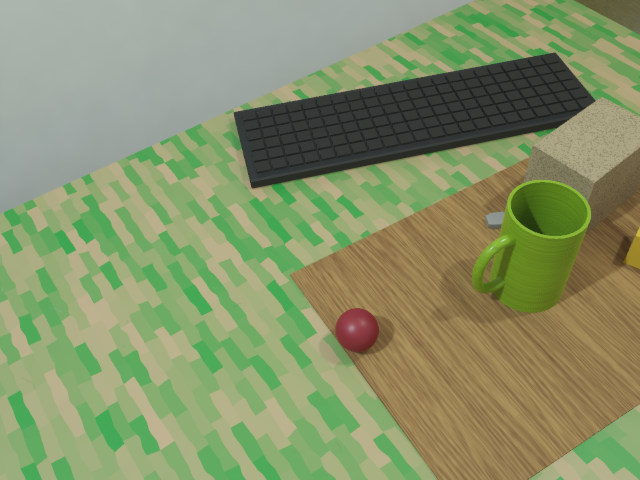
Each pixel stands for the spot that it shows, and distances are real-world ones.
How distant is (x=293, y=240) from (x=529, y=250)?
25.0 cm

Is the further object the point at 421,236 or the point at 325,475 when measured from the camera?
the point at 421,236

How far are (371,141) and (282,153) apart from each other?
0.105 m

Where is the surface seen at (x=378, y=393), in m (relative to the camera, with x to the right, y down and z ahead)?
(0.051, 0.135, 0.592)

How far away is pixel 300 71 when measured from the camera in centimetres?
103.6

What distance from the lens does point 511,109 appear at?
0.814m

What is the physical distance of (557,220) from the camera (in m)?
0.627

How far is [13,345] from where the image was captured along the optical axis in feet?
2.118

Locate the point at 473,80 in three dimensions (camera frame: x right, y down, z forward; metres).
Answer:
(0.195, -0.203, 0.855)

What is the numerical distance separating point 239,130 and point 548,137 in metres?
0.359

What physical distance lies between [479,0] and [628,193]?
436 millimetres

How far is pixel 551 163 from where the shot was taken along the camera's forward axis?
652 mm

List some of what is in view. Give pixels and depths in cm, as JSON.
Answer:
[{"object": "keyboard", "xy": [407, 118], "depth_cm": 81.2}, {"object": "mug", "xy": [531, 254], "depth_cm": 58.0}]

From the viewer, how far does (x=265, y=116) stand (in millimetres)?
828

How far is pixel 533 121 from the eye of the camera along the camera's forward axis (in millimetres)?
802

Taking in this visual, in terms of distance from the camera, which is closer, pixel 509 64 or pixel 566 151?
pixel 566 151

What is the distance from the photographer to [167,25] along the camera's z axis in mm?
855

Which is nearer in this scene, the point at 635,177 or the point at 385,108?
the point at 635,177
